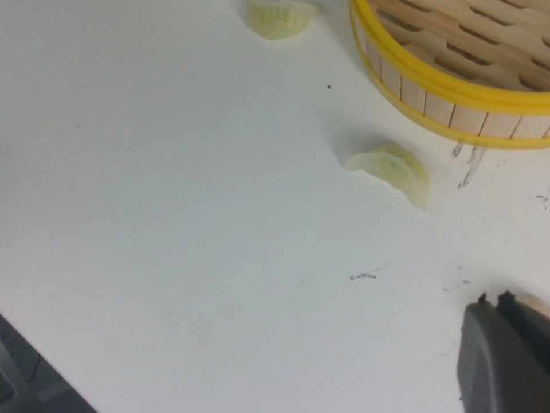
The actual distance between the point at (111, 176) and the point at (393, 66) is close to 223 mm.
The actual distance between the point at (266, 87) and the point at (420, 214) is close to 146 mm.
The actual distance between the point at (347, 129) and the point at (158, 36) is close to 175 mm.
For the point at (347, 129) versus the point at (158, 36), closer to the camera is the point at (347, 129).
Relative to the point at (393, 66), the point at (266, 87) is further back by 79 mm.
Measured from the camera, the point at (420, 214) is 337 mm away.
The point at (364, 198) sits 349 mm from the camera.
